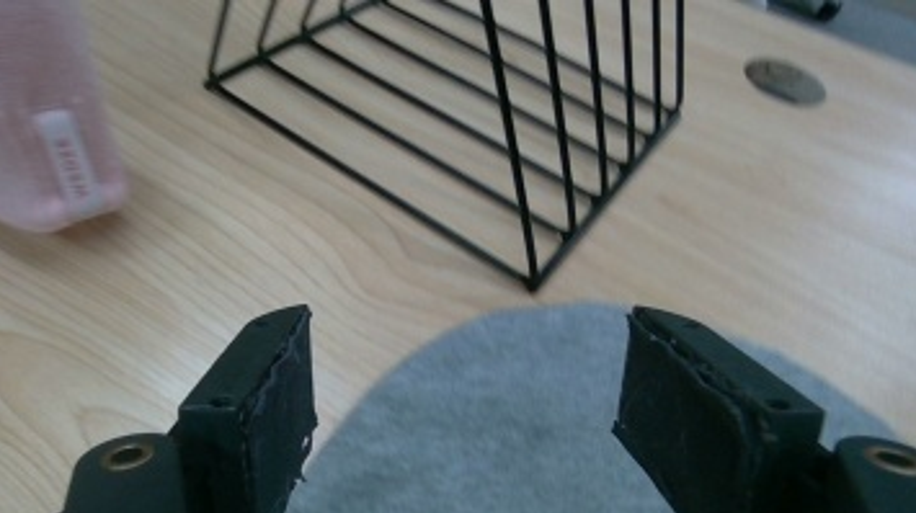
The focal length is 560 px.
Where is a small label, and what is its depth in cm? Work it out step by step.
Position in the image: (58, 125)
Endpoints: (51, 112), (90, 215)
Span in the image = √((90 - 51)² + (215 - 112)²) = 110 px
Physical span ≈ 3.8 cm
Depth = focal length · physical span / span in the image = 560 · 3.8 / 110 = 19.3 cm
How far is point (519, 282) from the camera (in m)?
0.226
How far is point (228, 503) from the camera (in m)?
0.068
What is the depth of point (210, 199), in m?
0.233
